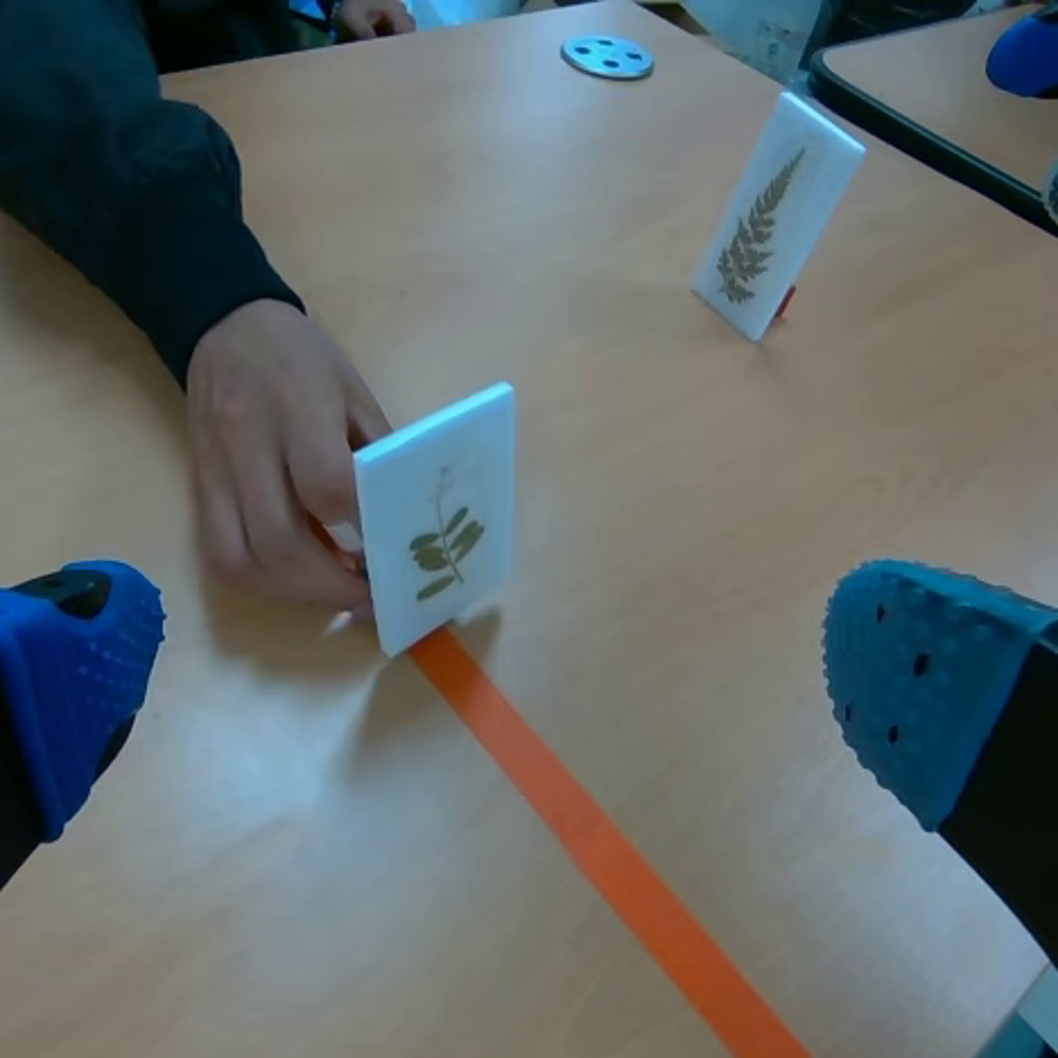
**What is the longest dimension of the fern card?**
10.7 cm

